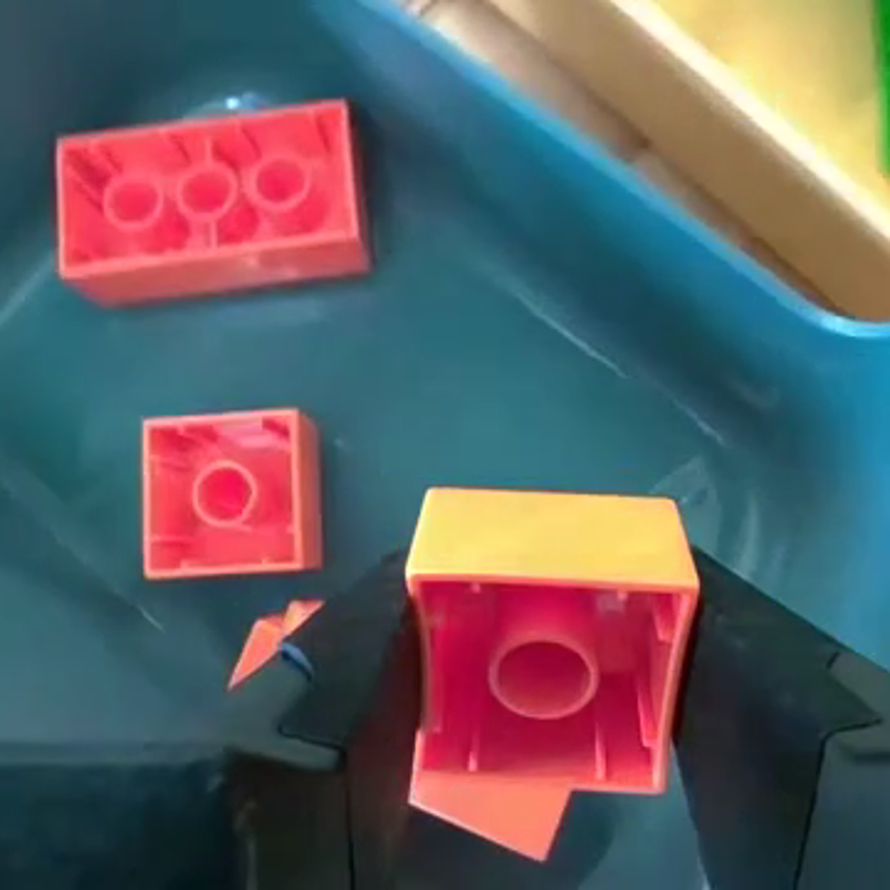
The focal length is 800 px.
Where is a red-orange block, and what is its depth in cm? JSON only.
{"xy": [550, 577], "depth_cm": 8.5}
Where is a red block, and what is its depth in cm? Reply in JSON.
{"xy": [208, 201], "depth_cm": 17.6}
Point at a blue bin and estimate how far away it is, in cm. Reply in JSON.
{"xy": [567, 347], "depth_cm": 18.4}
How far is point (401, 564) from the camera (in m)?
0.097
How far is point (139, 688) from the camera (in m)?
0.167
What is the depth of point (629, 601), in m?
0.091
